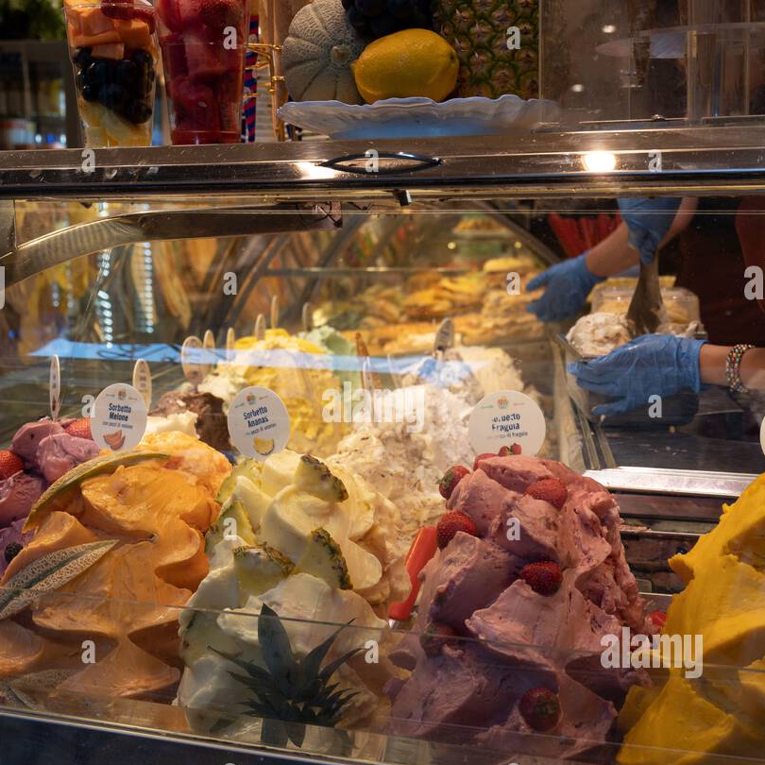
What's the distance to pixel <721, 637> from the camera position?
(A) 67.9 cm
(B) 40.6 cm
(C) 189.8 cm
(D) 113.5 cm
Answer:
(D) 113.5 cm
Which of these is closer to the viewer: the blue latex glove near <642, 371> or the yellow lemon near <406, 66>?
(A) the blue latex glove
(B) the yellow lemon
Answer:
(B) the yellow lemon
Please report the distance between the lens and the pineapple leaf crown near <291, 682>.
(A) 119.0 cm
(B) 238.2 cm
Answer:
(A) 119.0 cm
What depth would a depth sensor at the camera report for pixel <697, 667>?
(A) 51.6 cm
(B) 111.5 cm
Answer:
(B) 111.5 cm
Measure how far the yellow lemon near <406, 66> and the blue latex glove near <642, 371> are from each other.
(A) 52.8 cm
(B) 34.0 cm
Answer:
(A) 52.8 cm
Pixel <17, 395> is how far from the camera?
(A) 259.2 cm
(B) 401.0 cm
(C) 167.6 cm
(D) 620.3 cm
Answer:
(C) 167.6 cm
